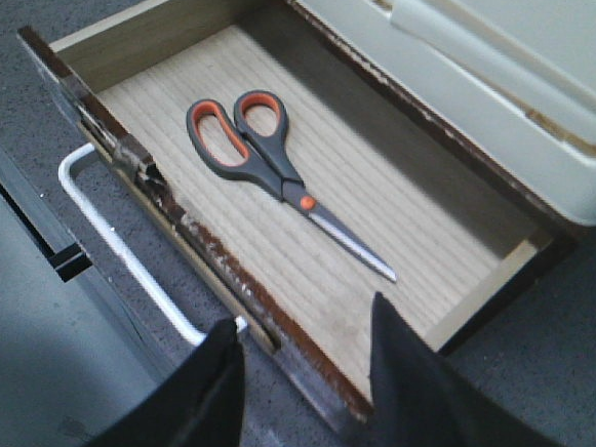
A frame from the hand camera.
The z-distance from the camera to point (256,168) is 0.358 meters.
The 3D distance between point (277,39) and point (505,246) comes to 0.255 meters.
Point (36,434) lies at a distance from point (256,168) of about 1.108 meters.
From point (120,380) to point (382,237) it is 1.076 meters.
The estimated depth of point (102,87) from the camera is 0.386 meters.
In camera coordinates, point (505,246) has a depth of 0.350 meters.
From where the picture was taken, point (120,380) is about 1.235 meters away.
From the look of it, point (36,434) is 1.162 meters from the camera.
